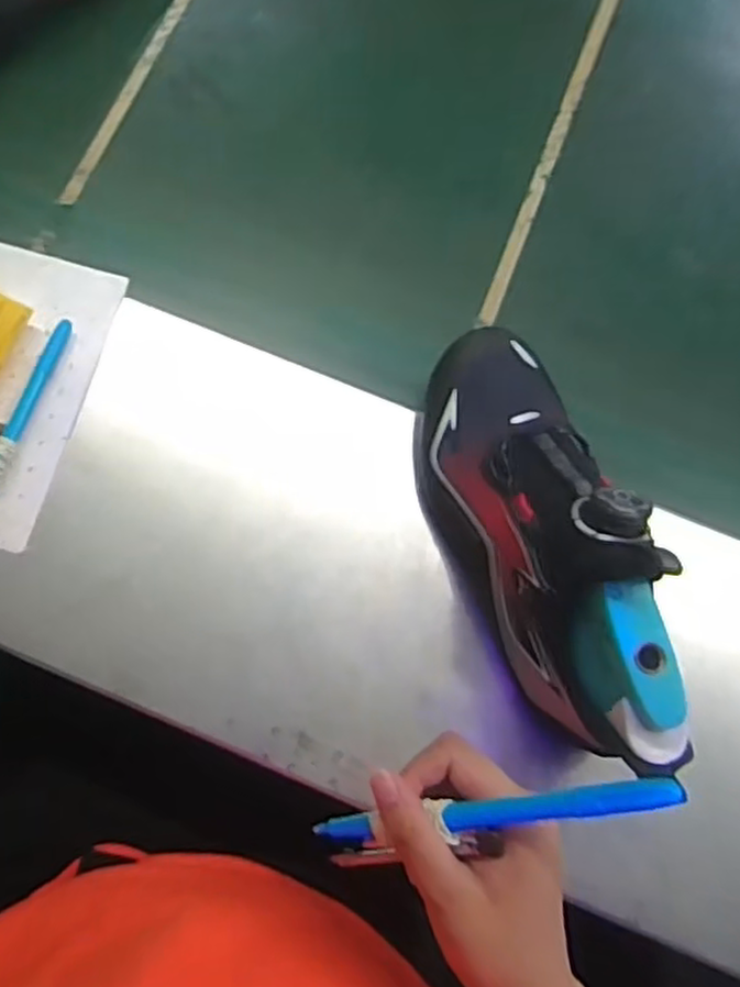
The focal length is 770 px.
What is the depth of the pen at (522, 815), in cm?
32.1
